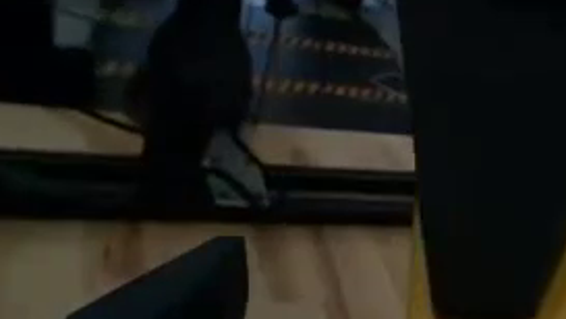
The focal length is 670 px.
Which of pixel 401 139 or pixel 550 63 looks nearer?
pixel 550 63

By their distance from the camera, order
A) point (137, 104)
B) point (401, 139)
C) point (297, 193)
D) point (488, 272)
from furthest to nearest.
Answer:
point (401, 139)
point (297, 193)
point (137, 104)
point (488, 272)

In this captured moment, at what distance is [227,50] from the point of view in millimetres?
533

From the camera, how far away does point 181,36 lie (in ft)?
1.729

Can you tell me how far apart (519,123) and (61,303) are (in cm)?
47.2

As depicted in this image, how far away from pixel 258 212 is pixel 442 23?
21.10 inches

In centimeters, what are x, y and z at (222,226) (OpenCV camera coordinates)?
(-5.0, 5.9, 61.3)

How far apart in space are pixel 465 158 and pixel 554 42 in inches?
0.89

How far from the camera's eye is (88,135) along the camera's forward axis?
674mm

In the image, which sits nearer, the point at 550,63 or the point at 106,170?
the point at 550,63

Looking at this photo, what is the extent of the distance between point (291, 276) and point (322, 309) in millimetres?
42

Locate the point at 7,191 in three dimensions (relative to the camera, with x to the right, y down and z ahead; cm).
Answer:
(-21.1, 2.5, 56.5)

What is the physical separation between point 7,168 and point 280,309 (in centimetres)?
24.9

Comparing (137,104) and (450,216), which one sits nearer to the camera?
(450,216)

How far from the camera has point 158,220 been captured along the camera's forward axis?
604 mm

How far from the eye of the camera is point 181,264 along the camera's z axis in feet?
0.318

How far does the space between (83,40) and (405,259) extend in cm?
50.7

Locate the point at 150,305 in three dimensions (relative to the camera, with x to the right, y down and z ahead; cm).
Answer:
(-1.5, 1.7, 8.2)

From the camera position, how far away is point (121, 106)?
74.2cm

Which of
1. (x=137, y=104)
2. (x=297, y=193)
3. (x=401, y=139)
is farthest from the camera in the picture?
(x=401, y=139)

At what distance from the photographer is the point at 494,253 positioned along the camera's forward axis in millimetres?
72

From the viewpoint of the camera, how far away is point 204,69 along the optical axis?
534 mm

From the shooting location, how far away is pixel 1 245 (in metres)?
0.542
